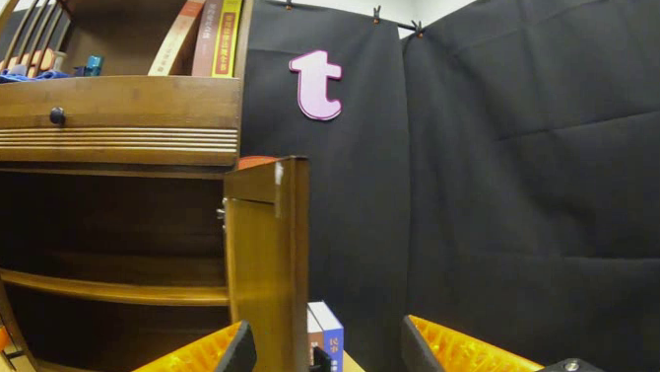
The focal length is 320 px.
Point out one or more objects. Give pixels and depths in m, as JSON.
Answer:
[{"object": "shoe cabinet", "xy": [96, 129], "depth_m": 0.359}]

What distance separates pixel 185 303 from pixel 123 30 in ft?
2.879

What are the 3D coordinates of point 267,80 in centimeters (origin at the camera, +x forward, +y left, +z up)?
(97.4, 20.6, 39.7)

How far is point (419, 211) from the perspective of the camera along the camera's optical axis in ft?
3.683

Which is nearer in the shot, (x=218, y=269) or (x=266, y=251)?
(x=266, y=251)

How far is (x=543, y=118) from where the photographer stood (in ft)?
2.311

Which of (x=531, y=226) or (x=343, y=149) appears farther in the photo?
(x=343, y=149)

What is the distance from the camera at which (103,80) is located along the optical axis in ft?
1.199

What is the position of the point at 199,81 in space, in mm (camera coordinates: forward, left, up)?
(425, 198, 180)

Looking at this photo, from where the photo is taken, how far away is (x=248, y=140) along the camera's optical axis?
3.064ft

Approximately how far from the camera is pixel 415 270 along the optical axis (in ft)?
3.585

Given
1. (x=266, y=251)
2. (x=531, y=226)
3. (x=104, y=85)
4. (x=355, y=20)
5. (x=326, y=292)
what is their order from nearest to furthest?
(x=266, y=251) → (x=104, y=85) → (x=531, y=226) → (x=326, y=292) → (x=355, y=20)

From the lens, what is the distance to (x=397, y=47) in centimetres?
122.0

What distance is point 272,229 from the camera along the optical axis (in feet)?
0.753

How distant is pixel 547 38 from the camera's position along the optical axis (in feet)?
2.188

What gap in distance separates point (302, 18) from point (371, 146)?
0.650m

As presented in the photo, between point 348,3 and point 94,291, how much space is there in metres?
2.252
